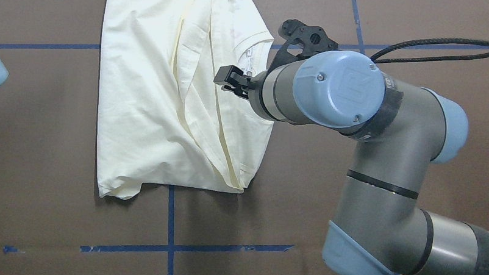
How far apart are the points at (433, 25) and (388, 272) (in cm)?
68.0
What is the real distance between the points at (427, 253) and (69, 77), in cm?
68.0
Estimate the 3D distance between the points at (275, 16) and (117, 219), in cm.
53.5
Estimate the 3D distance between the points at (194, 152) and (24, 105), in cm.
35.5
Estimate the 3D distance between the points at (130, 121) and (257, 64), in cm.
28.4
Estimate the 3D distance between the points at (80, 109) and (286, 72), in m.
0.483
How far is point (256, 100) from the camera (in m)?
0.577
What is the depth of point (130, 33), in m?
0.896
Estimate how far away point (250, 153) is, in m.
0.809
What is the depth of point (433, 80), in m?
0.878
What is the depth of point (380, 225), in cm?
44.1
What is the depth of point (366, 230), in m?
0.445
